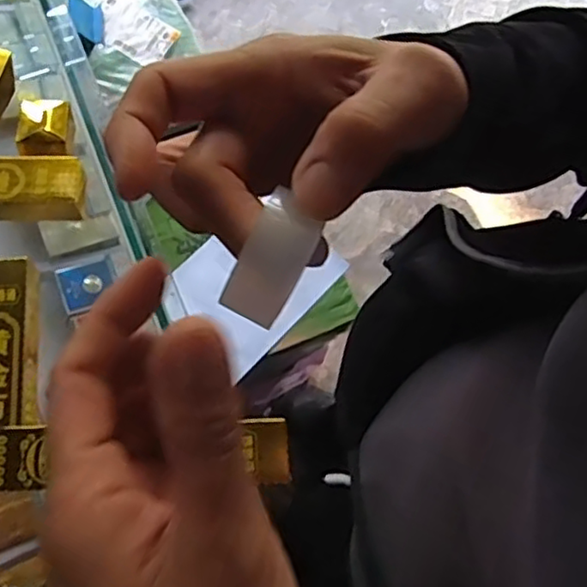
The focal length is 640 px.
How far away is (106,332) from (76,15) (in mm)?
775

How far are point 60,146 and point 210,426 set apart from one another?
0.419 metres

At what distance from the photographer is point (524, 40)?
266 millimetres

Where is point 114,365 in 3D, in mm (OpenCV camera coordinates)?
(-55, 22, 194)

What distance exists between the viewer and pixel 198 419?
6.31 inches

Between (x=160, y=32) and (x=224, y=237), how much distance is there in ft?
2.476

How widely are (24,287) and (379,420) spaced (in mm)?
286

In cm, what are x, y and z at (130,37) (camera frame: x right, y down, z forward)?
(-23.1, -36.1, 84.3)

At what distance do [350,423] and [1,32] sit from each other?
0.672 meters

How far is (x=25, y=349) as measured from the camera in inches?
18.87

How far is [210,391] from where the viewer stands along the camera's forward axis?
161 millimetres

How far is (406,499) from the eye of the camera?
1.407 ft

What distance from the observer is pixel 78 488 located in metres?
0.170

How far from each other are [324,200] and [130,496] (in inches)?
3.88

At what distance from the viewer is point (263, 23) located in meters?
1.611

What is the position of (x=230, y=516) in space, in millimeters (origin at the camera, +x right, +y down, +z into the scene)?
(-17, 54, 165)

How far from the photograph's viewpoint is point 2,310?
0.471m

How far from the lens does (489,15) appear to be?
5.566 ft
